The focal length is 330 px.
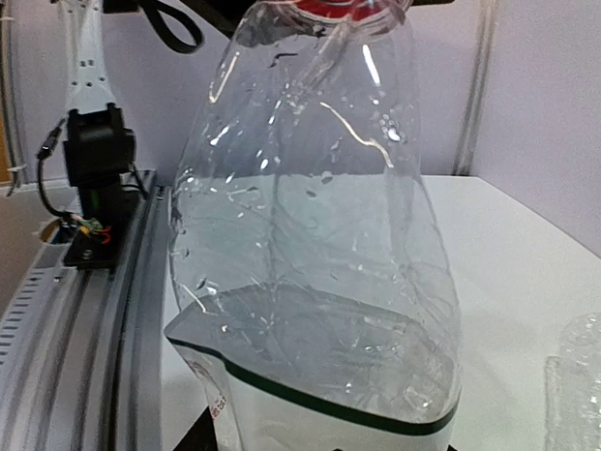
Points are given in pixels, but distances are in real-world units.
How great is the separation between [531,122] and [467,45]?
0.225 m

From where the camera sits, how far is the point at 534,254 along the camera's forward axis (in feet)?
1.316

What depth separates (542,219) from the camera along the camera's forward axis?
49.9 centimetres

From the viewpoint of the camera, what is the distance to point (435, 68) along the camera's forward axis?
0.623 meters

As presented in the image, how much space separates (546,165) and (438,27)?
362 millimetres

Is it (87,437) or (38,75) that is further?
(38,75)

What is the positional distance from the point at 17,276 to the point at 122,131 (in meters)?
0.212

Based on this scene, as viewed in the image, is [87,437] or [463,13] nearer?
[87,437]

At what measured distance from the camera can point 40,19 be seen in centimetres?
37.9

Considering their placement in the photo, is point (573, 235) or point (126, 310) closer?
point (126, 310)

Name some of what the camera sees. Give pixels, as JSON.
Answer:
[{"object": "bottle", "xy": [316, 286]}]

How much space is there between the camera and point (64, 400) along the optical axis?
18.0 centimetres

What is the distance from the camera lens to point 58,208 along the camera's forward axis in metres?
0.429

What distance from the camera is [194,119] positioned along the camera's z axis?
55.9 centimetres

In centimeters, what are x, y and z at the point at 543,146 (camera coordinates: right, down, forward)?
(49.5, -16.0, 54.2)

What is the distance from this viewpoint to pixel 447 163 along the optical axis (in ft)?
2.438

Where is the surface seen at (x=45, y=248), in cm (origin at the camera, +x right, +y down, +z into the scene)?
(-32.3, 2.8, 33.5)

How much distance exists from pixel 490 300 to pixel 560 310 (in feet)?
0.317
